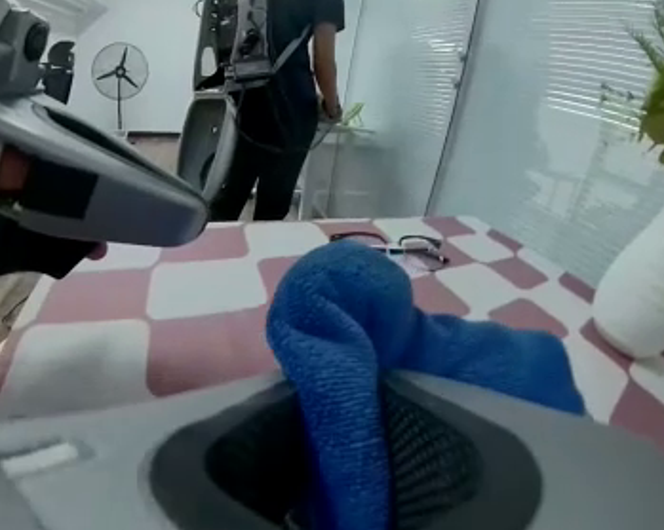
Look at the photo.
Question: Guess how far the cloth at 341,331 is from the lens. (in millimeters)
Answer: 99 millimeters

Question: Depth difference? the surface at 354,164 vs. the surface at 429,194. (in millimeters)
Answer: 601 millimeters

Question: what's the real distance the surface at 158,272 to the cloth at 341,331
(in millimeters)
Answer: 198 millimeters

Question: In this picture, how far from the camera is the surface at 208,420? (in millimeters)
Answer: 68 millimeters

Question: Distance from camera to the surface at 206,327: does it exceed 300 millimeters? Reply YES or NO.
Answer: NO

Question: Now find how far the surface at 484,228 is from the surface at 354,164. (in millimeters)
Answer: 1448 millimeters

